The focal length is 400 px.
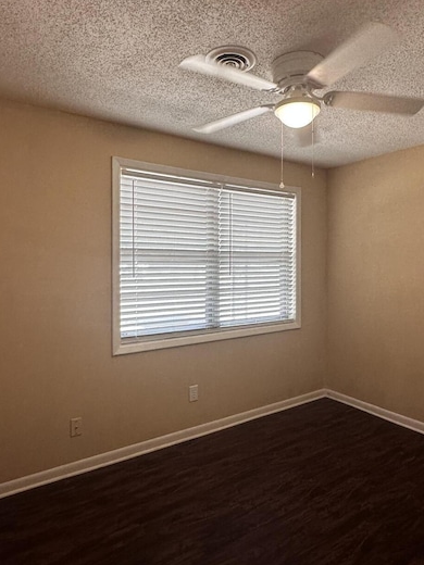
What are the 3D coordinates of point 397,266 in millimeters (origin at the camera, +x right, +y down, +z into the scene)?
(1739, -156, 3628)

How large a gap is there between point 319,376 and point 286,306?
0.87 metres

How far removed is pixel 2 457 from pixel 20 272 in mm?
1180

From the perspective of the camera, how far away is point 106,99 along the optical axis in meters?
2.55

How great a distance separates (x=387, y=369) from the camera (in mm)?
3735

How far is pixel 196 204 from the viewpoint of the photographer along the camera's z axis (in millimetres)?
3429

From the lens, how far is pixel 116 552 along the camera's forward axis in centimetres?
212

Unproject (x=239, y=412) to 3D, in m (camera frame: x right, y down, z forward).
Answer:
(0.27, 1.18, 3.70)

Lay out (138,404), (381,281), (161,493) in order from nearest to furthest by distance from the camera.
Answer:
(161,493) < (138,404) < (381,281)

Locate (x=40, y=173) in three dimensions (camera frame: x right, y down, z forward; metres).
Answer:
(-1.14, -0.74, 2.71)

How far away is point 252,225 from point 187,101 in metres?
1.52

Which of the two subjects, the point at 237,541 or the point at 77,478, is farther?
the point at 77,478

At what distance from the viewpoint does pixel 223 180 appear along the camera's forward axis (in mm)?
3542

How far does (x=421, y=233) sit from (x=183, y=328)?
2.25 meters

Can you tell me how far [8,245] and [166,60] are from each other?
1520 millimetres

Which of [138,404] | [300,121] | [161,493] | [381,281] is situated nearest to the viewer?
[300,121]

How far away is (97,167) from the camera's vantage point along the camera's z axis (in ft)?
9.59

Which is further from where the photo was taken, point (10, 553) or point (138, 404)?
point (138, 404)

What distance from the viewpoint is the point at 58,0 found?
1.58m

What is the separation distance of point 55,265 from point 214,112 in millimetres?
1528

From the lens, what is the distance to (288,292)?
13.5 feet

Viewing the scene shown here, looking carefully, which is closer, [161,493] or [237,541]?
[237,541]

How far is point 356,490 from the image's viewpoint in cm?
259
